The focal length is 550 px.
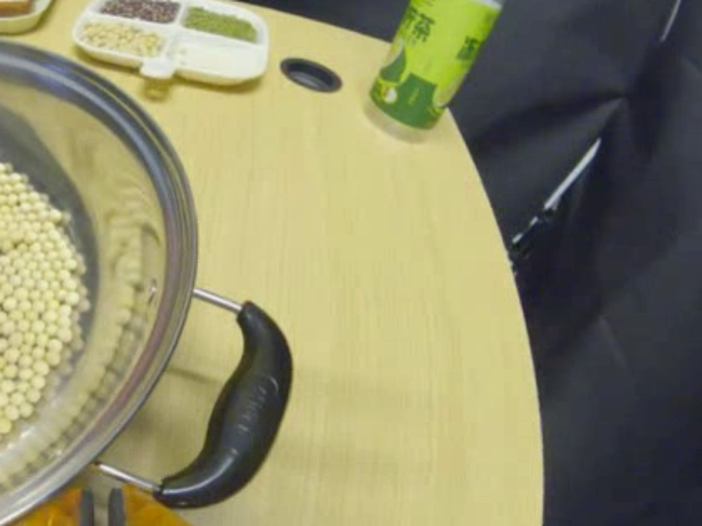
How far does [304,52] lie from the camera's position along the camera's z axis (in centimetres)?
49.4

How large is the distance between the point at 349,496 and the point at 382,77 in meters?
0.343

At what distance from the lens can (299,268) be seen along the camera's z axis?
0.297 meters

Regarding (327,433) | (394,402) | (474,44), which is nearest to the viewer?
(327,433)

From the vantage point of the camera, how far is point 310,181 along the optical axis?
0.354 meters

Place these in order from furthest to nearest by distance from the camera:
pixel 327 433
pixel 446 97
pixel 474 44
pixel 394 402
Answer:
pixel 446 97
pixel 474 44
pixel 394 402
pixel 327 433

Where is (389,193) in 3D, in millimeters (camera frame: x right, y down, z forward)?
(29, -54, 382)

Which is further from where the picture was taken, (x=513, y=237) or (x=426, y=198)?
(x=513, y=237)

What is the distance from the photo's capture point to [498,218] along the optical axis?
40.04 inches

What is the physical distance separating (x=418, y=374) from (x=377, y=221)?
118 mm

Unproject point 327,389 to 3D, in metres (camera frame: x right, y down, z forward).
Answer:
(-0.009, 0.067, 0.255)

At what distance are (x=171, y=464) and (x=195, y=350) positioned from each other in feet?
0.204

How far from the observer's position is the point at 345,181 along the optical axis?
36.9 centimetres

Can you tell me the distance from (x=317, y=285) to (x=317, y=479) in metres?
0.118

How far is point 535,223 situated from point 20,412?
1.037 meters

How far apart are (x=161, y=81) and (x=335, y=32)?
0.962 ft

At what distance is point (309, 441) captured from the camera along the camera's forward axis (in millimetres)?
233

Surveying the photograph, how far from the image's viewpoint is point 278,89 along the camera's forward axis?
42.4 centimetres

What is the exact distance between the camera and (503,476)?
0.272 metres

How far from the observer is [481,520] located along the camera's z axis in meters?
0.249

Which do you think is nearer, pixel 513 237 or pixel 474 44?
pixel 474 44

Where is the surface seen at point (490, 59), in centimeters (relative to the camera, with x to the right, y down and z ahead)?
(23.7, -32.2, 73.5)

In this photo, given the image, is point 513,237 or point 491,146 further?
point 513,237
